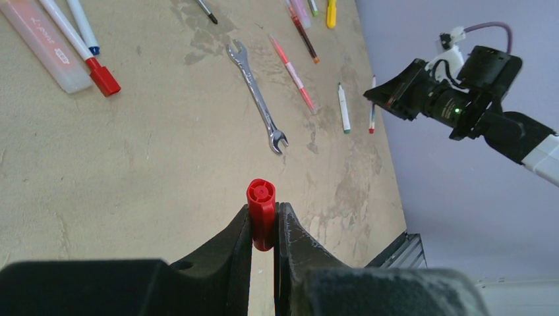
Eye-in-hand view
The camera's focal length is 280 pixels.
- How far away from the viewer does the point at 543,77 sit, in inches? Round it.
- I'd say 23 inches.
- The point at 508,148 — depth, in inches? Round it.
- The depth is 15 inches.
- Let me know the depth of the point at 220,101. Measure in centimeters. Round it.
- Approximately 36 centimeters.
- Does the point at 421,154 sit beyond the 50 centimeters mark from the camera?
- yes
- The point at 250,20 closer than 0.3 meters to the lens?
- no
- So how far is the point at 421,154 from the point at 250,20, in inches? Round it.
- Roughly 23 inches in a straight line.
